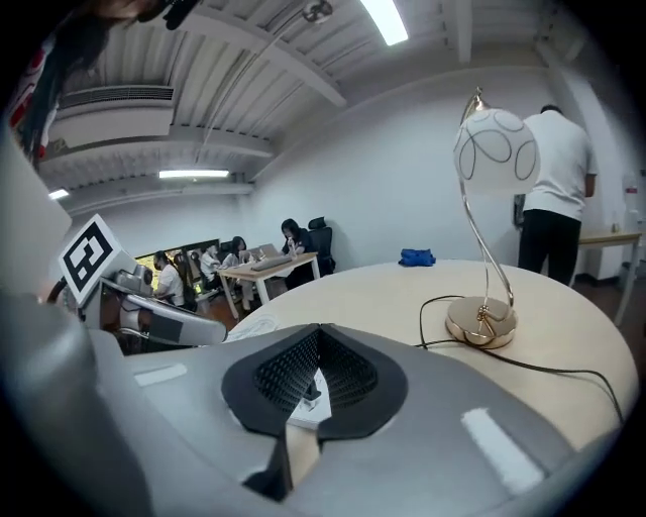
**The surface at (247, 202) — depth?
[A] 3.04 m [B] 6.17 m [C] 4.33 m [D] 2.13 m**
A

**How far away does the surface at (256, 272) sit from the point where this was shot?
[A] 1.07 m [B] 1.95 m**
A

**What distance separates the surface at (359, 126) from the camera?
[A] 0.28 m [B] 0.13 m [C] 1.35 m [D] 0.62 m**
C

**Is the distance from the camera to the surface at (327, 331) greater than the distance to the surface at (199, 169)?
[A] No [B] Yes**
A

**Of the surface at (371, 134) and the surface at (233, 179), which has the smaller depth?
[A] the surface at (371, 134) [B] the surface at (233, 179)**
A

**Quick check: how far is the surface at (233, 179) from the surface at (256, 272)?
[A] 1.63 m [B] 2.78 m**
B

